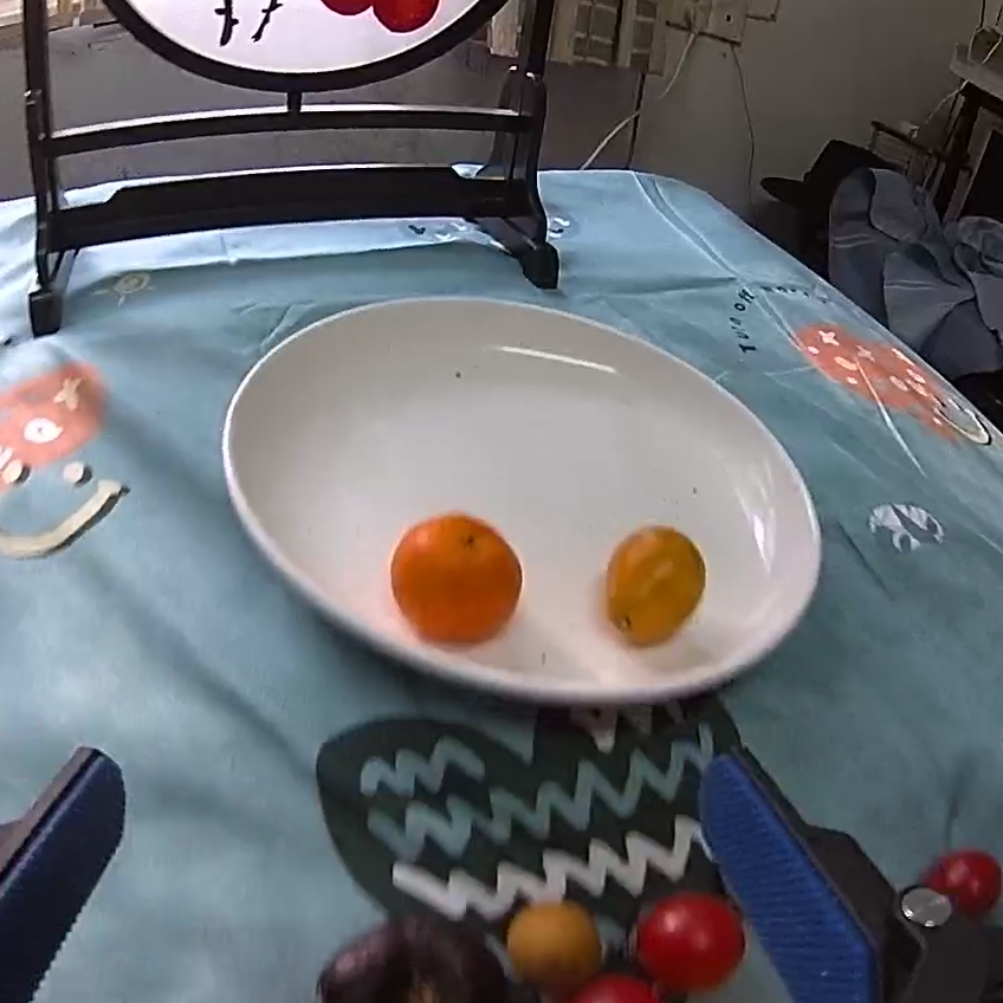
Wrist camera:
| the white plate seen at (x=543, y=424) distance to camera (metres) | 0.358 |
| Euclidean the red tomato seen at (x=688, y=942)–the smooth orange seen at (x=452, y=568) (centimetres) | 13.6 |
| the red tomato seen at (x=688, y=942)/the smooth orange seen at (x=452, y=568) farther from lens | smooth orange |
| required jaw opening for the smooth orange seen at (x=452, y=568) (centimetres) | 4.5 |
